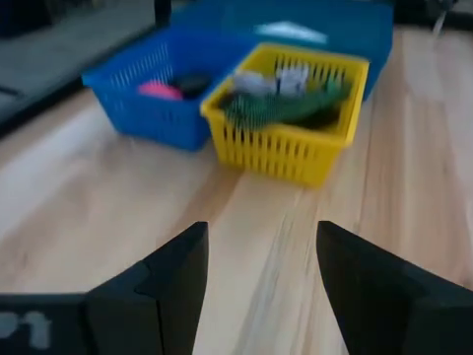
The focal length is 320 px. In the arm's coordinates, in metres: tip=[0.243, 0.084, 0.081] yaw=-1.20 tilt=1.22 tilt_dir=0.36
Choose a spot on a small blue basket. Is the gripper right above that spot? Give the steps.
Small blue basket: at (180, 50)
Going straight down, the gripper lands at: (250, 349)
Gap right in the picture ≈ -0.076 m
Gap up in the picture ≈ 0.318 m
Picture right, in the arm's axes = (cos(yaw), sin(yaw)) = (cos(-1.20), sin(-1.20)) = (0.362, -0.932)
Picture up, in the arm's axes = (-sin(yaw), cos(yaw)) = (0.932, 0.362)
Move = gap right · picture right + gap up · picture up = -0.076 · (0.362, -0.932) + 0.318 · (0.932, 0.362) = (0.269, 0.186) m
New position = tip + move = (0.243, 0.084) + (0.269, 0.186) = (0.512, 0.270) m
Distance to move = √(0.269² + 0.186²) = 0.327 m
Lined up (within 0.02 m)? 0.327 ≥ 0.02, so no
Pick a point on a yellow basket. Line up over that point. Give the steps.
Yellow basket: at (288, 152)
Going straight down, the gripper lands at: (250, 349)
Gap right in the picture ≈ 0.030 m
Gap up in the picture ≈ 0.128 m
Picture right, in the arm's axes = (cos(yaw), sin(yaw)) = (cos(-1.20), sin(-1.20)) = (0.362, -0.932)
Picture up, in the arm's axes = (-sin(yaw), cos(yaw)) = (0.932, 0.362)
Move = gap right · picture right + gap up · picture up = 0.030 · (0.362, -0.932) + 0.128 · (0.932, 0.362) = (0.130, 0.018) m
New position = tip + move = (0.243, 0.084) + (0.130, 0.018) = (0.373, 0.102) m
Distance to move = √(0.130² + 0.018²) = 0.131 m
Lined up already (within 0.02 m)? 0.131 ≥ 0.02, so no
